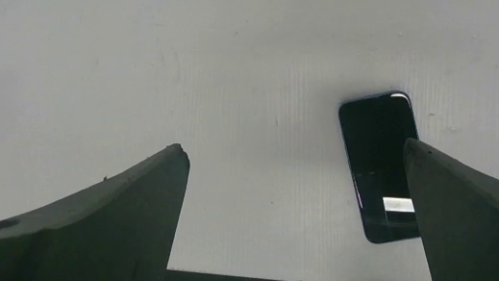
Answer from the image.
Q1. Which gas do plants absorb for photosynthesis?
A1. Plants absorb carbon dioxide for photosynthesis.

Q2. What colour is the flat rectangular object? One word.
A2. Black

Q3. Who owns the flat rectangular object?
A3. I can't tell from the photo who owns it.

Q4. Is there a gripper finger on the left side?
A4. Yes, a dark gripper finger is on the left side.

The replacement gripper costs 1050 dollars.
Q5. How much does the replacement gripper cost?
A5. The replacement gripper costs 1050 dollars.

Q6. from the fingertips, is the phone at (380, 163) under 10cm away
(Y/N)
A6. N

